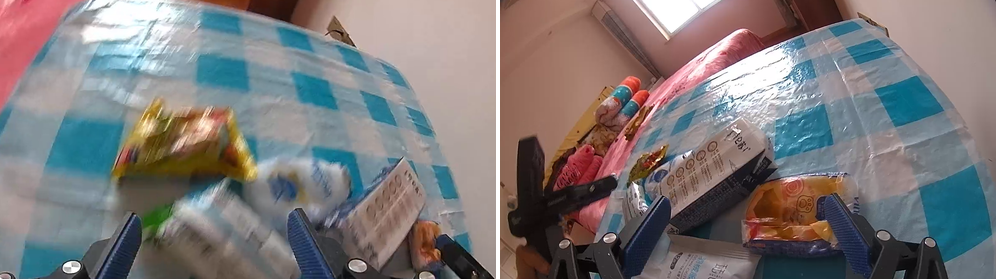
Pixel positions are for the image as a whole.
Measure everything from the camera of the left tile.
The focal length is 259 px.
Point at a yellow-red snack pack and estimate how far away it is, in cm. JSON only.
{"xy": [184, 143], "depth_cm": 17.7}
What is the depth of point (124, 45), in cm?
26.3
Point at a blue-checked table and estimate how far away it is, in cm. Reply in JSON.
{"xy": [226, 75], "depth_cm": 26.8}
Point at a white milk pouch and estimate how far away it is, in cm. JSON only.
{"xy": [296, 187], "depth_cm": 18.4}
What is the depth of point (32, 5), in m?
0.48
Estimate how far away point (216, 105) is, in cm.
24.0
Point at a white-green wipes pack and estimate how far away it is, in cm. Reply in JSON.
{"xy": [234, 265], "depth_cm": 13.4}
